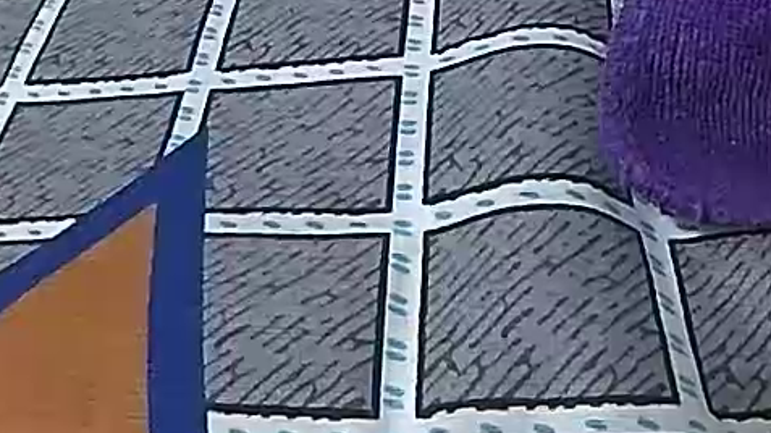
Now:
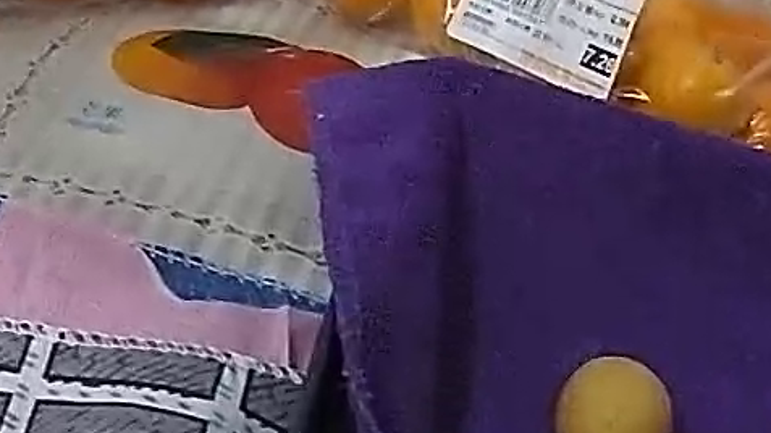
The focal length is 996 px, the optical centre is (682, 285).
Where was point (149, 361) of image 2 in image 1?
out of view
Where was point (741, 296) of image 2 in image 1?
out of view
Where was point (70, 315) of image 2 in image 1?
out of view
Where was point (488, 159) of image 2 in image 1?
out of view
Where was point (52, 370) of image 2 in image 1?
out of view
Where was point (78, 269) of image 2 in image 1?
out of view
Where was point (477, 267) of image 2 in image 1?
out of view
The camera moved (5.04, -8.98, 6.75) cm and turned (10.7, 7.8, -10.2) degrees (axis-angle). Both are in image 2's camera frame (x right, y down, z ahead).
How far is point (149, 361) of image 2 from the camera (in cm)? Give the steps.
In image 1: out of view, so can't triangulate
Depth by eye ≈ 17.5 cm
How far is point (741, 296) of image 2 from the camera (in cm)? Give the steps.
In image 1: out of view, so can't triangulate
Depth by eye ≈ 25.1 cm
